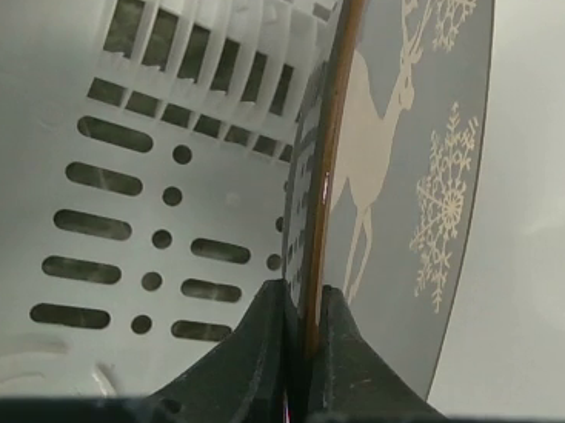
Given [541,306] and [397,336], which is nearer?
[397,336]

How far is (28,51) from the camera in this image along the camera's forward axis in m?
0.223

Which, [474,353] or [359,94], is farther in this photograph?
[474,353]

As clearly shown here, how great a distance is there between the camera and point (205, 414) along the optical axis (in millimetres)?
72

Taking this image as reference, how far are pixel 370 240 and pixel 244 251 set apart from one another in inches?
4.21

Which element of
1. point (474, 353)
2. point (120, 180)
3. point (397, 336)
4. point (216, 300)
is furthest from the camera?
point (474, 353)

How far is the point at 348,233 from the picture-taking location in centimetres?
16.3

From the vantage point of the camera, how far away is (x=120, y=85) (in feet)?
0.791

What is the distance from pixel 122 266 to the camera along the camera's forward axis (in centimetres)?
24.9

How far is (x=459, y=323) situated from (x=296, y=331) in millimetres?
221

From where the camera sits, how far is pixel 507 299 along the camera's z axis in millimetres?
289

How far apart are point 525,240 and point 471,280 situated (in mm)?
36

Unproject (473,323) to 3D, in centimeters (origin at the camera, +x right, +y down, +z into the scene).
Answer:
(9.8, 5.8, 30.1)

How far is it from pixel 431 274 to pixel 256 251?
82 mm

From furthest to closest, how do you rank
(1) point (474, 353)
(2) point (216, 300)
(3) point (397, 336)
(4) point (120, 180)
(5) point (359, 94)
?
(1) point (474, 353), (2) point (216, 300), (4) point (120, 180), (3) point (397, 336), (5) point (359, 94)

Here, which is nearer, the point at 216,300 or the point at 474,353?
the point at 216,300

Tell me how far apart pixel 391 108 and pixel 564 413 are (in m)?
0.169

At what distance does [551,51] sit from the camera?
294 millimetres

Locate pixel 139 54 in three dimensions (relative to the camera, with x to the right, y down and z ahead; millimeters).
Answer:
(-56, -62, 244)

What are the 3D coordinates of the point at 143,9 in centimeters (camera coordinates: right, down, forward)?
(-5.4, -7.9, 24.3)

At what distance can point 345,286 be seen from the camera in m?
0.166

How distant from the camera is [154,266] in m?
0.256

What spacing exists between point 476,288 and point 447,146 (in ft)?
0.330
